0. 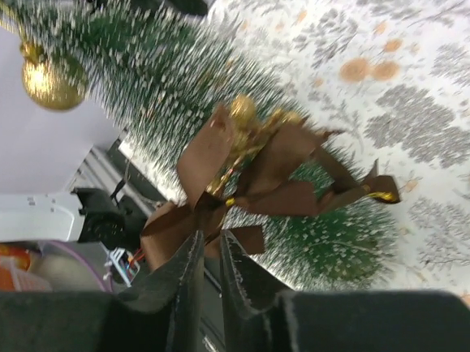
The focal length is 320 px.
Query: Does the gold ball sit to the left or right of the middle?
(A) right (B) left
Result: (B)
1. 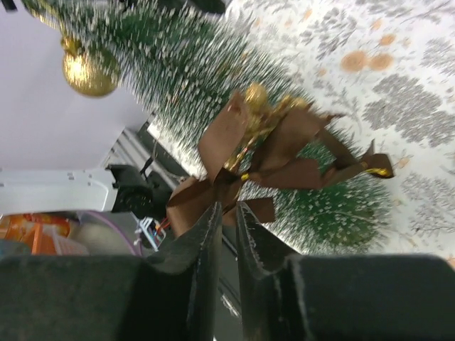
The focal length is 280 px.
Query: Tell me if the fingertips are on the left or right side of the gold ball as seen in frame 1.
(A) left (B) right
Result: (B)
